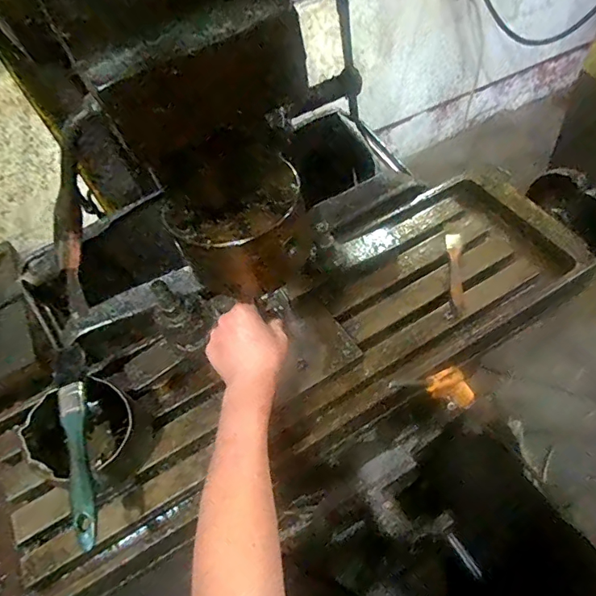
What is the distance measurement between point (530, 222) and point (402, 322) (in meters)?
0.24

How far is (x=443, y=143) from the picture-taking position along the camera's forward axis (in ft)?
7.04

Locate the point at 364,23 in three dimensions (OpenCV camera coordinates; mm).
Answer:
(239, -933, 1636)

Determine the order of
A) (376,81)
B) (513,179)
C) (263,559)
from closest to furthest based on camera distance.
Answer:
(263,559) < (376,81) < (513,179)

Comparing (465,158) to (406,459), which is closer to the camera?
(406,459)

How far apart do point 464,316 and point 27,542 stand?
0.55 metres

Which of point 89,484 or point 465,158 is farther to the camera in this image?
point 465,158

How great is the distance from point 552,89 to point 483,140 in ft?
1.69

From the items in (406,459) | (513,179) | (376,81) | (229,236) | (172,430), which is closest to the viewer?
(229,236)

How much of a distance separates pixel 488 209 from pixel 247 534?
56.3 cm

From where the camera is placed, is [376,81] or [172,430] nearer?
[172,430]

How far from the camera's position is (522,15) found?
192.3 centimetres

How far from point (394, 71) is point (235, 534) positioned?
74.41 inches

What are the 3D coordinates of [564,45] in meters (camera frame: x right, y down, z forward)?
(1.224, -1.142, 2.052)

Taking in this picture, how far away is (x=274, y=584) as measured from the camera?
30.6cm

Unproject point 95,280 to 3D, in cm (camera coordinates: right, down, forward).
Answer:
(-33.8, -2.5, 82.7)

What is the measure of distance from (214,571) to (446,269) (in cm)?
44.0

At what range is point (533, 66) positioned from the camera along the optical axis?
2.12 meters

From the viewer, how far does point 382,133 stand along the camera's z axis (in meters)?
2.04

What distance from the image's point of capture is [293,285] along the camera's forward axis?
548 millimetres

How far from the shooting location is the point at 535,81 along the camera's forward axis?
2.22 meters

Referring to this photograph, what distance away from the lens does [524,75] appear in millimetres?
2155

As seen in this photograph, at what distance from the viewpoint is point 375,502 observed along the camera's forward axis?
595mm
